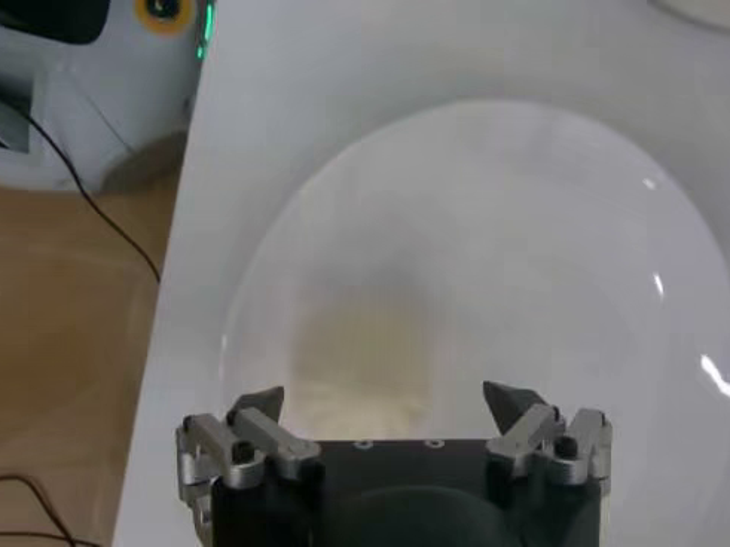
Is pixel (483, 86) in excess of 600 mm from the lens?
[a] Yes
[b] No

b

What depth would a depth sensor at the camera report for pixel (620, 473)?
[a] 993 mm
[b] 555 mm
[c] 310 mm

c

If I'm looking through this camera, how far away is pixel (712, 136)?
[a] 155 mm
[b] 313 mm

b

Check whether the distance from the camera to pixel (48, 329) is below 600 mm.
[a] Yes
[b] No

b

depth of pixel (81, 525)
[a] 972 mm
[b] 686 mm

a

